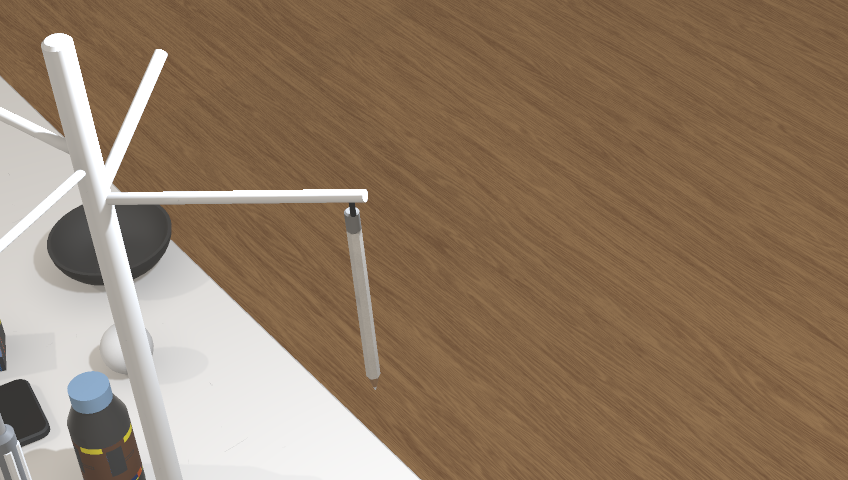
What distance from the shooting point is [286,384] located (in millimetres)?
1320

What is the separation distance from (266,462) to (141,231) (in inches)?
12.05

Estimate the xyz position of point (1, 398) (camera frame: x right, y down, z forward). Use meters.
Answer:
(-0.336, 0.126, 1.321)

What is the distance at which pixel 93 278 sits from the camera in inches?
54.91

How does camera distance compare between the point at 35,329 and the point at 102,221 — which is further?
the point at 35,329

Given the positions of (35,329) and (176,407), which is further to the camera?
(35,329)

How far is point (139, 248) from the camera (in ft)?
4.789

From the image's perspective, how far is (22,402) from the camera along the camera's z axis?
1.316 metres

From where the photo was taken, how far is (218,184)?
2698 millimetres

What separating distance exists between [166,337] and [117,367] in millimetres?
64

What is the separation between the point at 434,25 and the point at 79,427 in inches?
75.57

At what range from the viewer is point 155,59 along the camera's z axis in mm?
948

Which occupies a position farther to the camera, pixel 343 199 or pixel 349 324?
pixel 349 324

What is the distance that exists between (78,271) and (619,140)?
4.780ft

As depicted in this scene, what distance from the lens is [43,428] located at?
4.237 ft

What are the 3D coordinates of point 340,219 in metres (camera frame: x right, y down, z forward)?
(-0.131, -0.032, 2.604)

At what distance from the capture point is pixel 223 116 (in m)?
2.845

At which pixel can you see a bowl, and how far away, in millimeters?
[138, 236], 1470 millimeters
